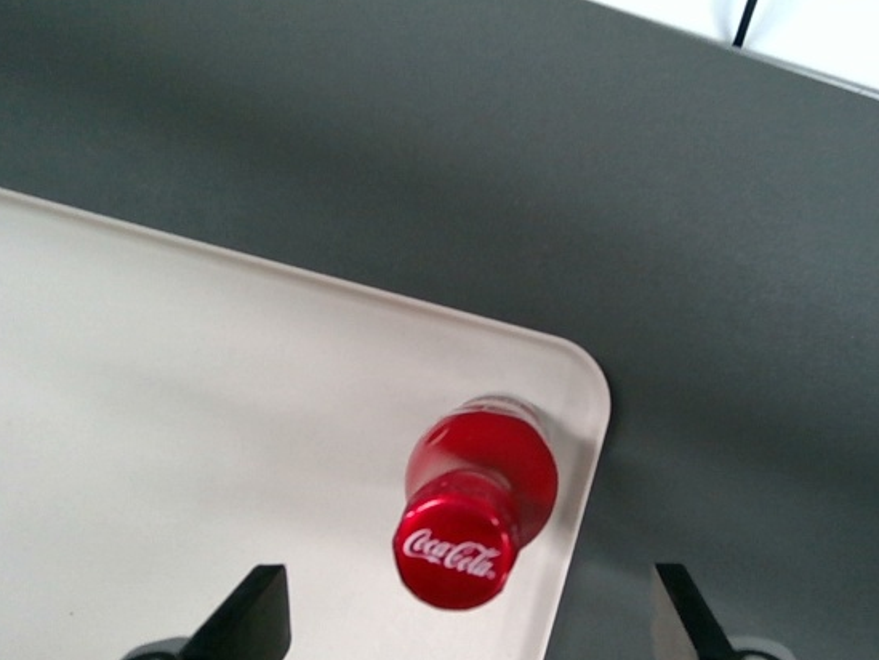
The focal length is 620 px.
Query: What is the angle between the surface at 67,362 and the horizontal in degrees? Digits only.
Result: 1
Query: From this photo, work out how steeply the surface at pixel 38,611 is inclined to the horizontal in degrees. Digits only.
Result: 0
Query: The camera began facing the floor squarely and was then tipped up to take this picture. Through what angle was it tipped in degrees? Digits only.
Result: 7
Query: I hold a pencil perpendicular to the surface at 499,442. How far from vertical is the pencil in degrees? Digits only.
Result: 42
